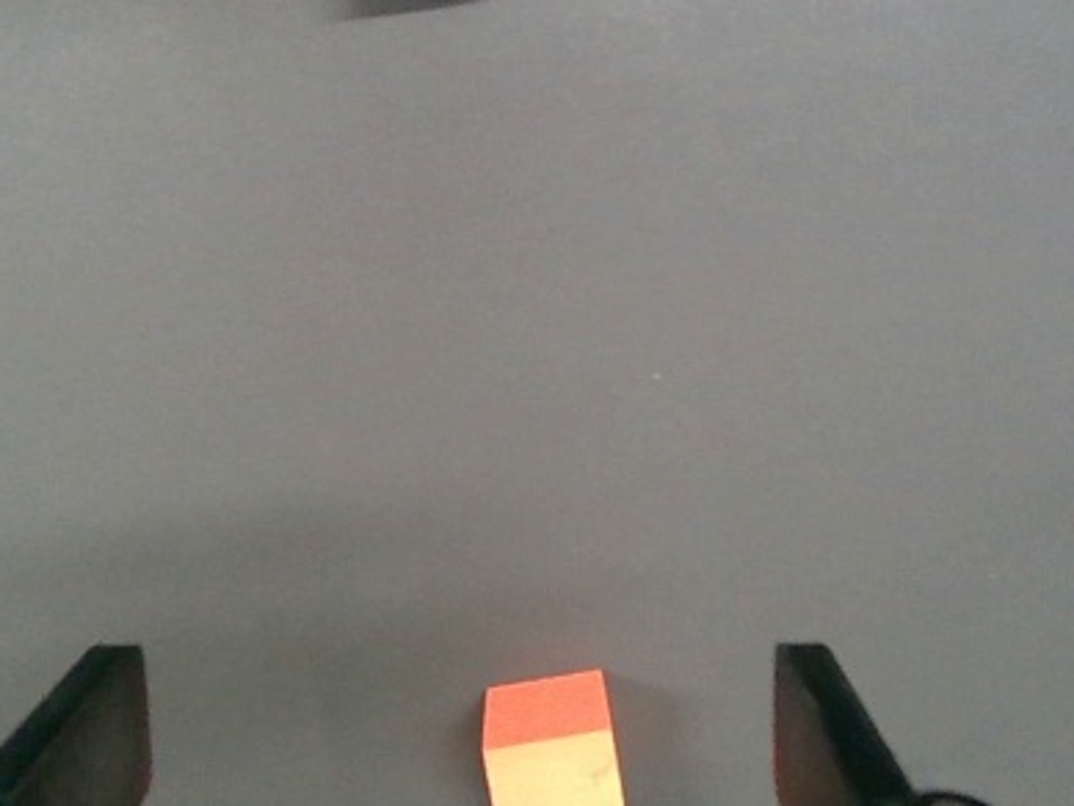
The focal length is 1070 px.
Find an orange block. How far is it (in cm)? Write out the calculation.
Location: (548, 727)
Edge pixels: (487, 781), (618, 760)
Size in pixels = sqrt((618 - 487)^2 + (781 - 760)^2) = 133 px
Physical size: about 6.2 cm
Depth = focal length * physical size / size in pixels = 1070 * 6.2 / 133 = 49.9 cm
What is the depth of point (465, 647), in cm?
55.4
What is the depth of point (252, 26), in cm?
51.3
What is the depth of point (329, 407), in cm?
53.7
